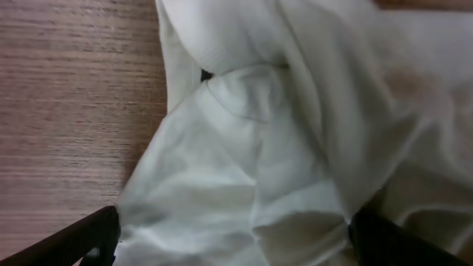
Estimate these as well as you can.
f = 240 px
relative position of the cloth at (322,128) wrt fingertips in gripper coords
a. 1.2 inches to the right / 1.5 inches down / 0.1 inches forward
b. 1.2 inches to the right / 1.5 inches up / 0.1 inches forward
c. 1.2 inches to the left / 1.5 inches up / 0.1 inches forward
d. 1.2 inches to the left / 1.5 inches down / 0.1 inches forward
b
